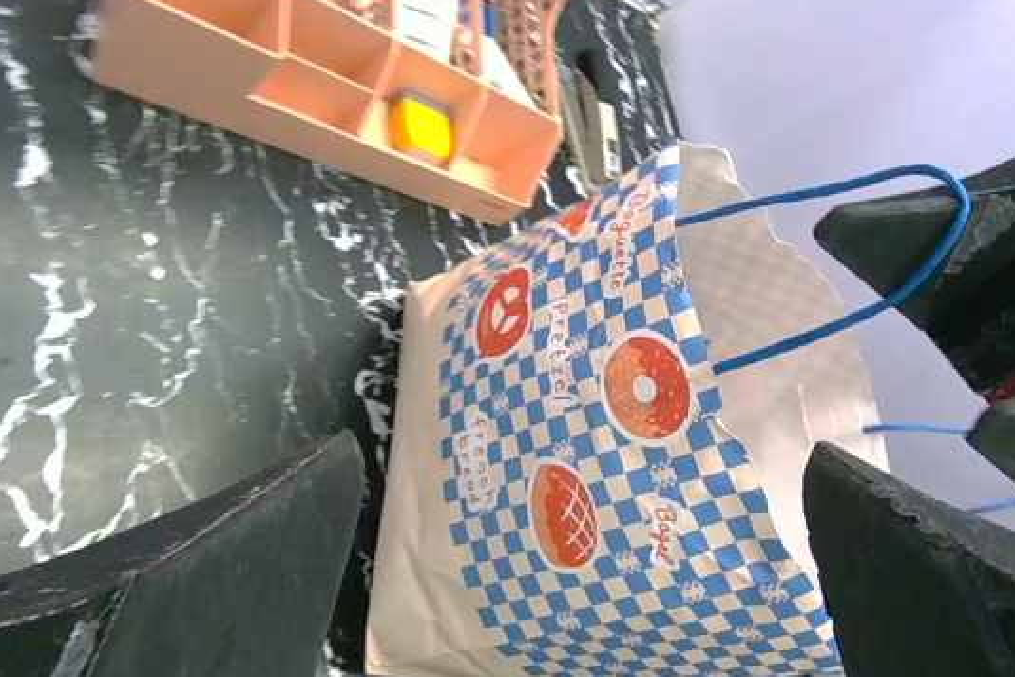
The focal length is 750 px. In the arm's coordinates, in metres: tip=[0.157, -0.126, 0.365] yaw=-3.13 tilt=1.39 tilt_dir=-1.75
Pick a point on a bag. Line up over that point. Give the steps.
Bag: at (593, 531)
Where the gripper would land: (75, 592)
Offset right in the picture ≈ 0.154 m
Offset up in the picture ≈ 0.026 m
Picture right, in the arm's axes = (cos(yaw), sin(yaw)) = (cos(-3.13), sin(-3.13)) = (-1.000, -0.012)
Picture up, in the arm's axes = (-sin(yaw), cos(yaw)) = (0.012, -1.000)
Move = offset right × picture right + offset up × picture up = 0.154 × (-1.000, -0.012) + 0.026 × (0.012, -1.000) = (-0.154, -0.028) m
Target = tip + move = (0.157, -0.126) + (-0.154, -0.028) = (0.003, -0.154) m
Length of the move = √((-0.154)² + (-0.028)²) = 0.157 m
Lined up already (within 0.02 m)? 0.157 ≥ 0.02, so no
